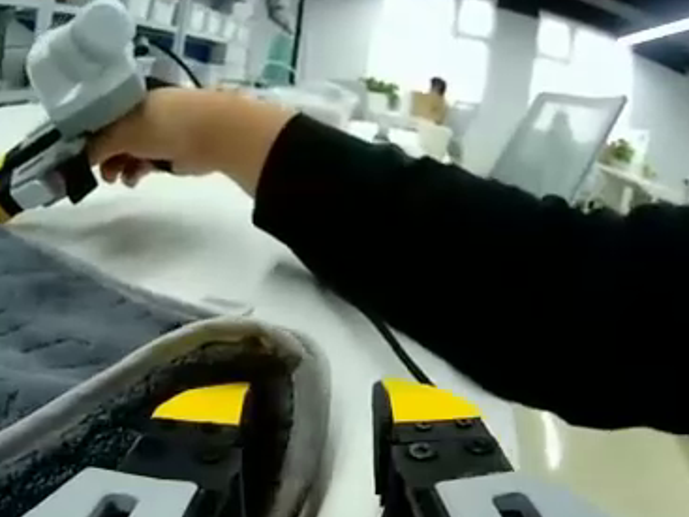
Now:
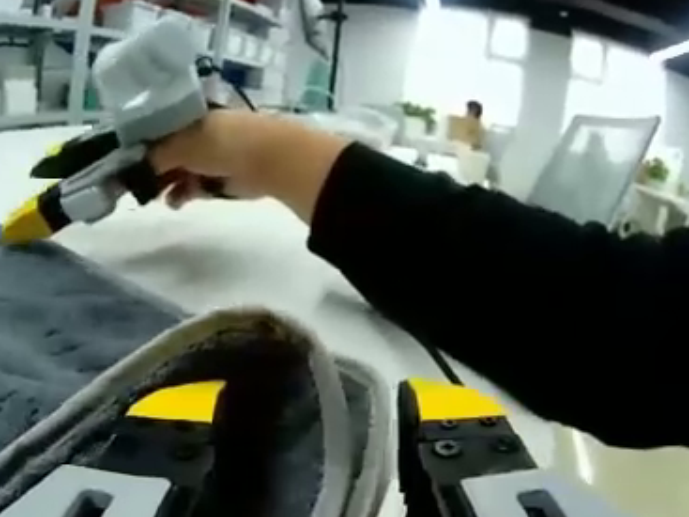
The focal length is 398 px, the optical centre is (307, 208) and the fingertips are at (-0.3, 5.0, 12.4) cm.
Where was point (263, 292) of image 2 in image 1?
[214, 266]
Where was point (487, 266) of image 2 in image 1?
[443, 248]
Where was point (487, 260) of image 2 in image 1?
[444, 244]
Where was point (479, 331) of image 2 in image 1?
[441, 313]
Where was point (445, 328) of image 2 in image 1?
[403, 308]
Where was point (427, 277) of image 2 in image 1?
[391, 258]
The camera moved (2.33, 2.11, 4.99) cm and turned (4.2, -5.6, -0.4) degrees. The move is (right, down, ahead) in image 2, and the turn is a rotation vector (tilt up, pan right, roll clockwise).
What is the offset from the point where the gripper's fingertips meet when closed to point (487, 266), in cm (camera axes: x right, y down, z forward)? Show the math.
Match in image 1: (443, 248)
Lens distortion: too large to triangulate
Estimated depth: about 19.7 cm
Right of the camera: about 9.6 cm
Down from the camera: about 3.1 cm
Offset = (right, down, depth) - fingertips = (9.6, 3.1, 19.7) - (-0.3, 5.0, 12.4) = (9.9, -1.9, 7.3) cm
If I closed now, would that point be between the fingertips? no
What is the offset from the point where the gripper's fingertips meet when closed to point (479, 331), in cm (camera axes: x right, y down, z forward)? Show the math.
Match in image 1: (441, 313)
Lens distortion: too large to triangulate
Estimated depth: about 19.7 cm
Right of the camera: about 9.5 cm
Down from the camera: about 6.8 cm
Offset = (right, down, depth) - fingertips = (9.5, 6.8, 19.7) - (-0.3, 5.0, 12.4) = (9.8, 1.8, 7.3) cm
If I closed now, would that point be between the fingertips? no
